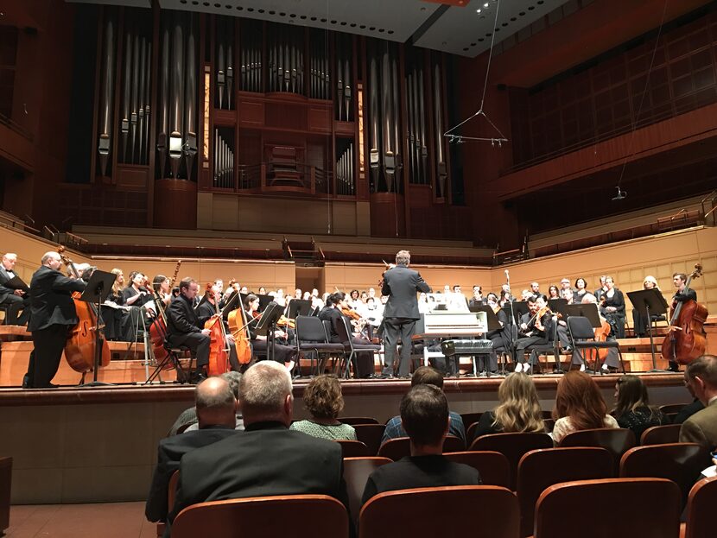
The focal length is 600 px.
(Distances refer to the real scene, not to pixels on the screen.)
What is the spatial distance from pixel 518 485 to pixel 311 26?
1406 cm

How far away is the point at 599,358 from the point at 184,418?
7151mm

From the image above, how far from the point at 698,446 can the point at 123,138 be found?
573 inches

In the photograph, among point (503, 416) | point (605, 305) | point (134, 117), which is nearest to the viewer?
point (503, 416)

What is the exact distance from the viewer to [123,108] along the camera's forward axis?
47.1 ft

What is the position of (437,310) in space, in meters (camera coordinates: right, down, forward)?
(0.93, 0.49, 7.03)

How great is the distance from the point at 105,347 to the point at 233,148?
10127 millimetres

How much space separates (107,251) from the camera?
12188mm

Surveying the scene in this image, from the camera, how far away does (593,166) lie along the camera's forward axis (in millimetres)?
13531

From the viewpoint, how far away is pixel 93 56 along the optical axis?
48.5 feet

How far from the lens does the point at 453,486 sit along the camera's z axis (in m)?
1.48

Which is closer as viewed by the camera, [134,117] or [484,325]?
[484,325]

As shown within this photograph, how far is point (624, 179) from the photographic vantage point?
14.3 m

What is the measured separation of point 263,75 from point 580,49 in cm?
780

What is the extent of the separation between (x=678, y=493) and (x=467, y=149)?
15.8 metres

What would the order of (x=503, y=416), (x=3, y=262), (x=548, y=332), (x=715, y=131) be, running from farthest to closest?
(x=715, y=131), (x=548, y=332), (x=3, y=262), (x=503, y=416)

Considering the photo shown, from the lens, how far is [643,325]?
1002cm

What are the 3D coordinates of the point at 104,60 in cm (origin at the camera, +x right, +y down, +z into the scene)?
(-612, -501, 1437)

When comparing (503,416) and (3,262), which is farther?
(3,262)

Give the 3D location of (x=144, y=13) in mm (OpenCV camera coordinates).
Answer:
(-5332, -6377, 14883)

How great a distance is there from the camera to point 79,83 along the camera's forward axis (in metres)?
14.6

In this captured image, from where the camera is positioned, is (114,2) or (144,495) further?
(114,2)

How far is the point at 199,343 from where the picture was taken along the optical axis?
5789mm
